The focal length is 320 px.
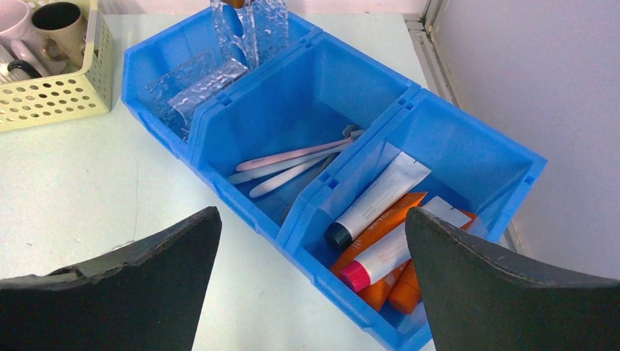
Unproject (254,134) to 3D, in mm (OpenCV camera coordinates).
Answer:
(-76, -56, 414)

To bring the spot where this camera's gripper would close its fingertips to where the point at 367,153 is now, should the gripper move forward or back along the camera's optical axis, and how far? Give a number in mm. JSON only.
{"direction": "forward", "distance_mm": 171}

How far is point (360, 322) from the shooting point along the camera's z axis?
30.2 centimetres

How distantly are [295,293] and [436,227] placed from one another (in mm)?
271

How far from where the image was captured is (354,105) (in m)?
0.452

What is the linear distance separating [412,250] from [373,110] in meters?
0.323

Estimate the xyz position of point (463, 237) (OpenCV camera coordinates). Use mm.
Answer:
(50, 20, 102)

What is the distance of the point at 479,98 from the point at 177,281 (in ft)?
1.813

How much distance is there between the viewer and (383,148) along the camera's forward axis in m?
0.357

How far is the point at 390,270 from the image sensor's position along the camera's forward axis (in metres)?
0.320

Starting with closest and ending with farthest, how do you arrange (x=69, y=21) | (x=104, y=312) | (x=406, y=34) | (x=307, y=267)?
1. (x=104, y=312)
2. (x=307, y=267)
3. (x=69, y=21)
4. (x=406, y=34)

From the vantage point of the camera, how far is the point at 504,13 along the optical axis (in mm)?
453

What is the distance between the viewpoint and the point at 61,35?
1.456ft

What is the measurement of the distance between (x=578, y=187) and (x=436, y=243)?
1.123 ft

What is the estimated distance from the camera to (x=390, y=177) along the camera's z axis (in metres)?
0.406

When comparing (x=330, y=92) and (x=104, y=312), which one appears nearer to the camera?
(x=104, y=312)

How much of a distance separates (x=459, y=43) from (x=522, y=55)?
0.577 feet

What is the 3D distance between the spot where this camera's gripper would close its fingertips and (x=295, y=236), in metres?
0.165

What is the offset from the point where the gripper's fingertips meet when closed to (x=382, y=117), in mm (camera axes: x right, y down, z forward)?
(76, -82, 192)

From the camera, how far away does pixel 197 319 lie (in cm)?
12.2

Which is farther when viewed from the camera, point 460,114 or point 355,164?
point 460,114

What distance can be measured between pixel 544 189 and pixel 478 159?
10.9 cm

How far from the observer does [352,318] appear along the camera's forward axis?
314 millimetres

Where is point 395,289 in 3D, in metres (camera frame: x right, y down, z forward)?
(0.088, 0.119, 0.333)

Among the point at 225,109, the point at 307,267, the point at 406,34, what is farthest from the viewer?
the point at 406,34

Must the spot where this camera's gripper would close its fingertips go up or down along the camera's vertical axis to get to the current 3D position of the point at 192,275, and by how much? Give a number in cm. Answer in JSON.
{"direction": "down", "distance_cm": 1.9}

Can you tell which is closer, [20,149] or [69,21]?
[20,149]
